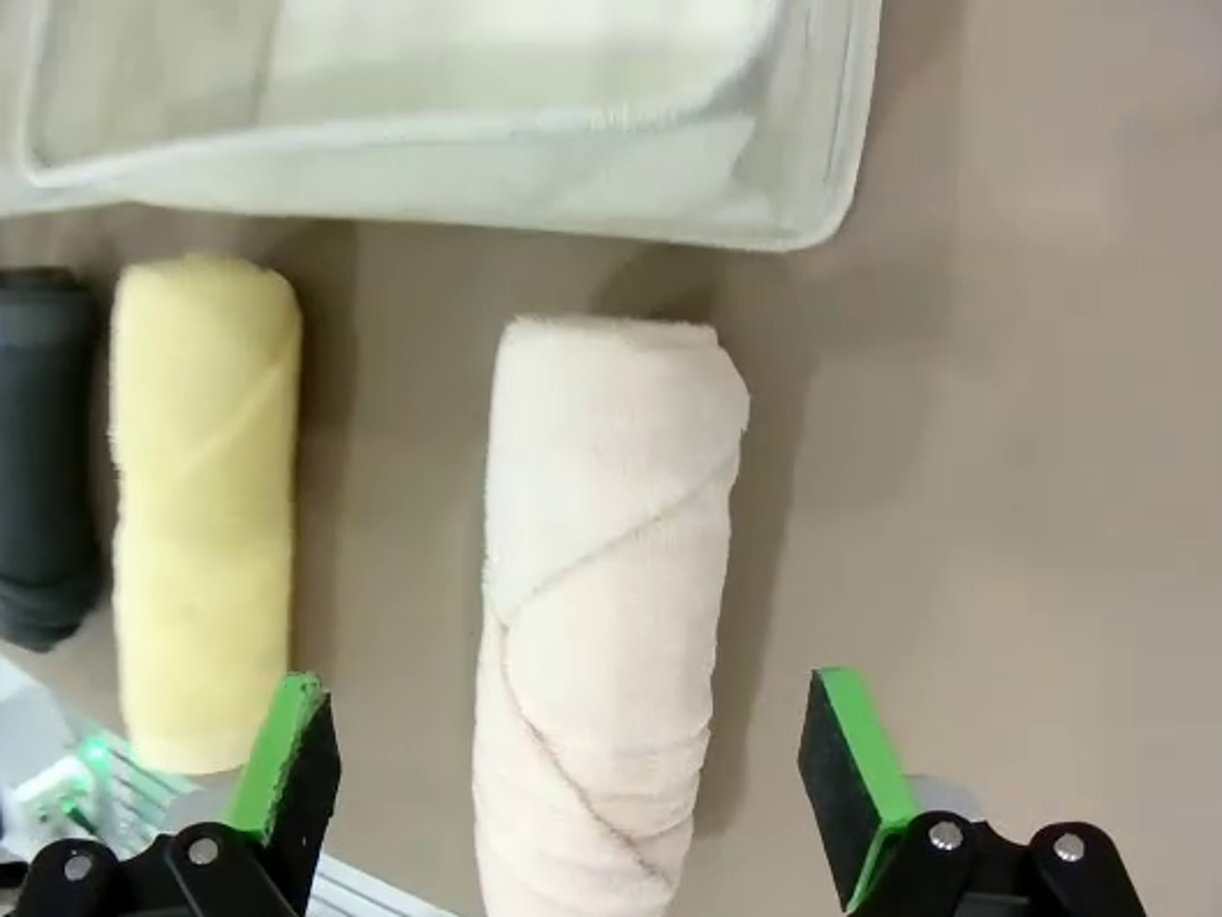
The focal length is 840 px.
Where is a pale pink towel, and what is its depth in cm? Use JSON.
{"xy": [616, 417], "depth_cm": 21.9}
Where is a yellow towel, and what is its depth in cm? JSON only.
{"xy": [204, 339], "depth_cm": 28.7}
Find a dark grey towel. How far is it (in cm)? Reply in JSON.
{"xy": [35, 325], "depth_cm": 34.9}
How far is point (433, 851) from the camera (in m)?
0.360
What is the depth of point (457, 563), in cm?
33.0
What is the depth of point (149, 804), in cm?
68.6
